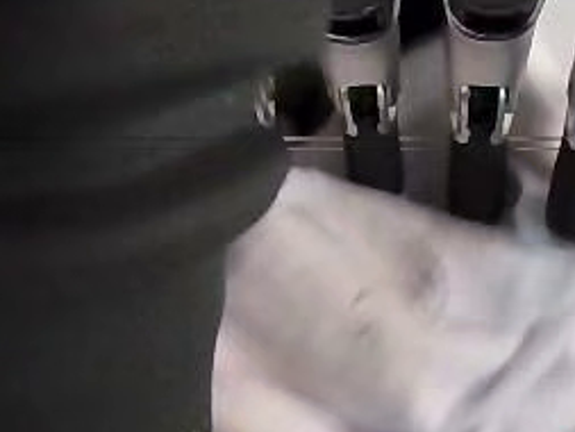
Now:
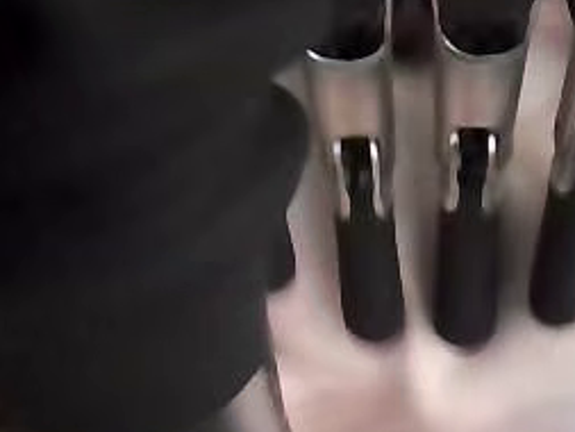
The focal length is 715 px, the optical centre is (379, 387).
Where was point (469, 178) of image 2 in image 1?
moved
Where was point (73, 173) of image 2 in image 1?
on the gripper
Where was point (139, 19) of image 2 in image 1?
on the gripper
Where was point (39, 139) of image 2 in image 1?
on the gripper
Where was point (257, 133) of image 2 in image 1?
on the gripper
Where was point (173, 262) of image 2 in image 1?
on the gripper
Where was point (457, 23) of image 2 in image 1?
on the gripper
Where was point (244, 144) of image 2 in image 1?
on the gripper
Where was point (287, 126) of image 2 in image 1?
on the gripper
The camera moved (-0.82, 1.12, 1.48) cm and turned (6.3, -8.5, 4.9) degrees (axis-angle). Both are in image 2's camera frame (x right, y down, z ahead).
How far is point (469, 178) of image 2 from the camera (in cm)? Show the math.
Same point in image 1: it moved, so can't triangulate
Depth ≈ 12.4 cm
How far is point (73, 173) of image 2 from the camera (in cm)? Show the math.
Same point in image 1: it moves with the camera, so can't triangulate
Depth ≈ 5.3 cm
